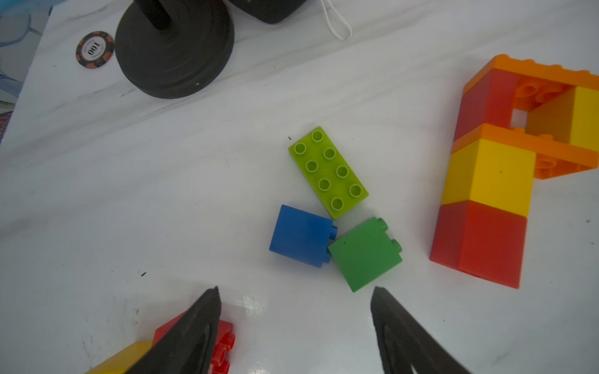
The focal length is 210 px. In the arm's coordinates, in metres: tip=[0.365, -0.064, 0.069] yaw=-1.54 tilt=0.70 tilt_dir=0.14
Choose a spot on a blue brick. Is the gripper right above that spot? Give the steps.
Blue brick: pixel (304, 231)
Going straight down, the gripper lands at: (304, 274)
Gap right in the image ~ 0.001 m
Gap up in the image ~ 0.029 m
Image right, in the arm's axes = (cos(yaw), sin(yaw)) = (cos(-1.54), sin(-1.54)) = (0.031, -1.000)
Image up, in the arm's axes = (-sin(yaw), cos(yaw)) = (1.000, 0.031)
Move = gap right * image right + gap up * image up = 0.001 * (0.031, -1.000) + 0.029 * (1.000, 0.031) = (0.029, 0.000) m
Goal = tip + move = (0.365, -0.064) + (0.029, 0.000) = (0.394, -0.064) m
Distance to move = sqrt(0.029**2 + 0.000**2) = 0.029 m
Lined up (within 0.02 m)? 0.029 >= 0.02, so no
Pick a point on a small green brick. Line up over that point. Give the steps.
Small green brick: pixel (365, 252)
Going straight down, the gripper lands at: (304, 274)
Gap right in the image ~ 0.042 m
Gap up in the image ~ 0.017 m
Image right, in the arm's axes = (cos(yaw), sin(yaw)) = (cos(-1.54), sin(-1.54)) = (0.031, -1.000)
Image up, in the arm's axes = (-sin(yaw), cos(yaw)) = (1.000, 0.031)
Move = gap right * image right + gap up * image up = 0.042 * (0.031, -1.000) + 0.017 * (1.000, 0.031) = (0.018, -0.041) m
Goal = tip + move = (0.365, -0.064) + (0.018, -0.041) = (0.383, -0.105) m
Distance to move = sqrt(0.018**2 + (-0.041)**2) = 0.045 m
Lined up to begin with (within 0.02 m)? 0.045 >= 0.02, so no
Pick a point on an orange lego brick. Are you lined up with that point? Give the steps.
Orange lego brick: pixel (527, 68)
Going straight down, the gripper lands at: (304, 274)
Gap right in the image ~ 0.149 m
Gap up in the image ~ 0.126 m
Image right, in the arm's axes = (cos(yaw), sin(yaw)) = (cos(-1.54), sin(-1.54)) = (0.031, -1.000)
Image up, in the arm's axes = (-sin(yaw), cos(yaw)) = (1.000, 0.031)
Move = gap right * image right + gap up * image up = 0.149 * (0.031, -1.000) + 0.126 * (1.000, 0.031) = (0.131, -0.145) m
Goal = tip + move = (0.365, -0.064) + (0.131, -0.145) = (0.496, -0.209) m
Distance to move = sqrt(0.131**2 + (-0.145)**2) = 0.195 m
Lined up (within 0.02 m)? 0.195 >= 0.02, so no
